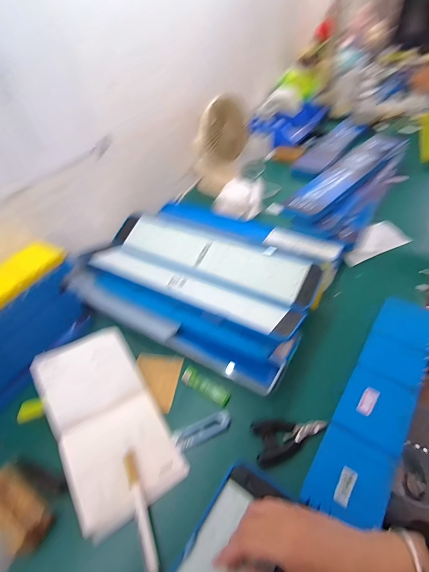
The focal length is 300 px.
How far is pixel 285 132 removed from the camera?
3.178ft

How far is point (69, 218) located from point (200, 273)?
0.265 m

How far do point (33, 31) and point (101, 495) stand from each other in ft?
2.092

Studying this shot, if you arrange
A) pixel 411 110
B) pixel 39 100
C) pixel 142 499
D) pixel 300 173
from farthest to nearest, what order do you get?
pixel 411 110 > pixel 300 173 > pixel 39 100 > pixel 142 499

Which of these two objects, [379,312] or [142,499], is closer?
[142,499]

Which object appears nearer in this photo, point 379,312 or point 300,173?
point 379,312

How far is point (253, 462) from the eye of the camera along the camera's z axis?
36.8 cm

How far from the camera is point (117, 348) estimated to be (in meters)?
0.478

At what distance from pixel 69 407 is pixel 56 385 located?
37 mm

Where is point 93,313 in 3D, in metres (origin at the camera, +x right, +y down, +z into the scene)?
(-0.225, 0.051, 0.555)

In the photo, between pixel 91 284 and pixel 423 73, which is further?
pixel 423 73

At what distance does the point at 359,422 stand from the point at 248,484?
0.162 meters

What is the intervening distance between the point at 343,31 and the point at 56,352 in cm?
191.6

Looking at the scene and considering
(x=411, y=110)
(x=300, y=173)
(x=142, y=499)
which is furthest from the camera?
(x=411, y=110)

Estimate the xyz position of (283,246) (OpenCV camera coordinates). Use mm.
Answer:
(146, -84, 628)

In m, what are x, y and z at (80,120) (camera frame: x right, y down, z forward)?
(-0.239, -0.297, 0.533)

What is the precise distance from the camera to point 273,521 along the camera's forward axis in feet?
0.937

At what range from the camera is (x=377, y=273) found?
0.583m

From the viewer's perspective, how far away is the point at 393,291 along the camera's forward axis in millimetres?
543

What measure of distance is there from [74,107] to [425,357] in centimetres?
69.4

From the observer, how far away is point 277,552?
0.877 ft

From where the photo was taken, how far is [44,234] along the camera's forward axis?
1.724 ft

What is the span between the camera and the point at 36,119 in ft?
1.558
